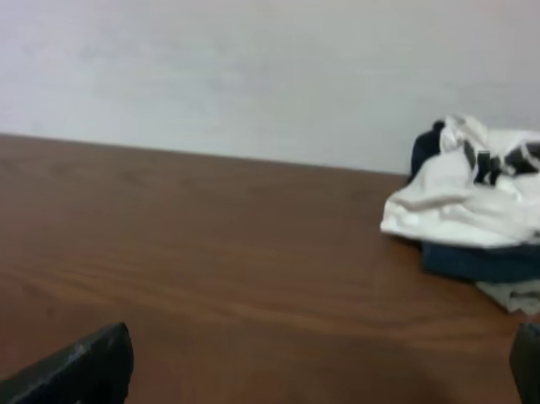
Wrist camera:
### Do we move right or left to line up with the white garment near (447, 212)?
right

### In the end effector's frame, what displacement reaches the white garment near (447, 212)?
0.131 metres right, then 0.093 metres down, then 0.290 metres forward

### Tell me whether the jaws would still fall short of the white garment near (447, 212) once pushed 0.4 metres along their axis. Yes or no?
no

